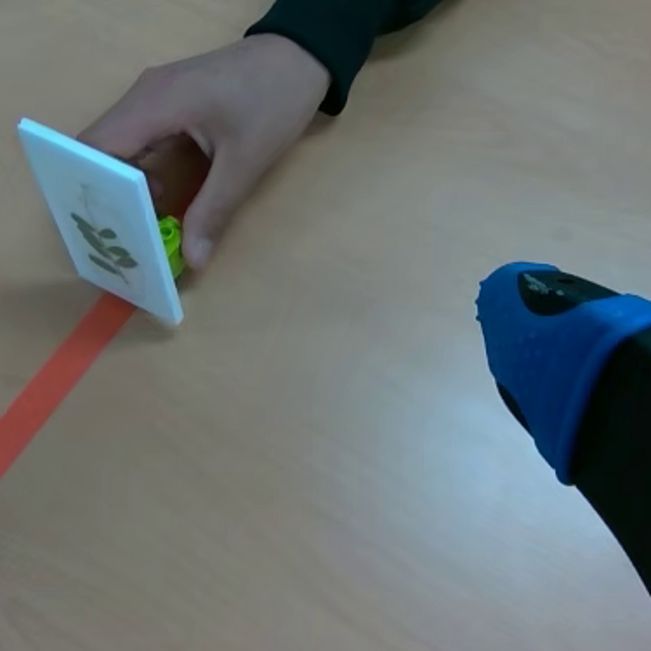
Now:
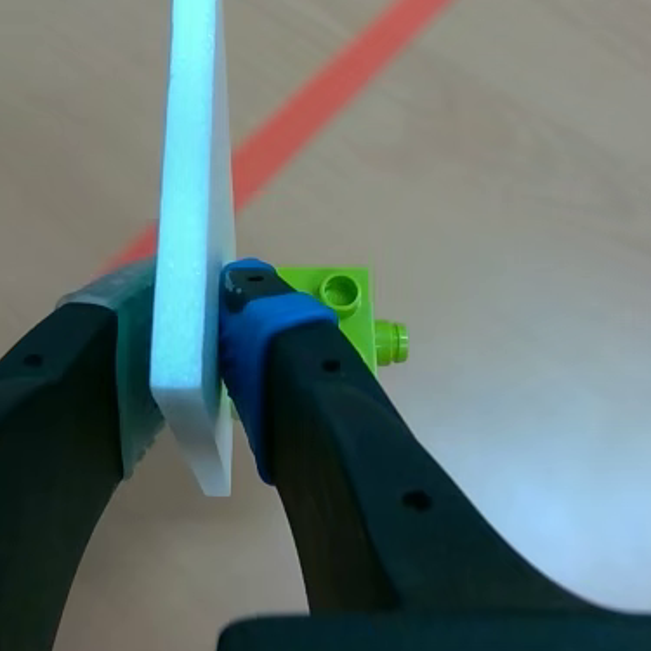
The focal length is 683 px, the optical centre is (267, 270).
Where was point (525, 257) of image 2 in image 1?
[441, 184]
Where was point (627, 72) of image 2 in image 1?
[513, 41]
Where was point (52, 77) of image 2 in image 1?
[103, 104]
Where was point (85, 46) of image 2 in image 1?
[121, 78]
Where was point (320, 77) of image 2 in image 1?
hidden
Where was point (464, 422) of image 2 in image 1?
[404, 293]
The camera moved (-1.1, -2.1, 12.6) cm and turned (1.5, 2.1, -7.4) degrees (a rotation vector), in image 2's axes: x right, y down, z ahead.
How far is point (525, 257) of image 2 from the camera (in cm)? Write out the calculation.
In image 1: (441, 184)
Lens distortion: small
Corrected for the turn = (441, 184) rotated by (-1.5, -2.1, 7.4) degrees = (423, 224)
Shift in x = 423 - 525 = -102 px
Pixels from centre = 423 - 267 = 156 px
Depth = (focal length × move right - pixels from centre × move ahead) / shift = (683 × (-1.1) - 156 × 12.6) / (-102) = (-751.3 - 1965.6) / (-102) = -2716.9 / (-102) = 26.6 cm
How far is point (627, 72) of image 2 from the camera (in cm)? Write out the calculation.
In image 1: (513, 41)
Lens distortion: small
Corrected for the turn = (513, 41) rotated by (-1.5, -2.1, 7.4) degrees = (509, 95)
Shift in x = 509 - 627 = -118 px
Pixels from centre = 509 - 267 = 242 px
Depth = (focal length × move right - pixels from centre × move ahead) / shift = (683 × (-1.1) - 242 × 12.6) / (-118) = (-751.3 - 3049.2) / (-118) = -3800.5 / (-118) = 32.2 cm
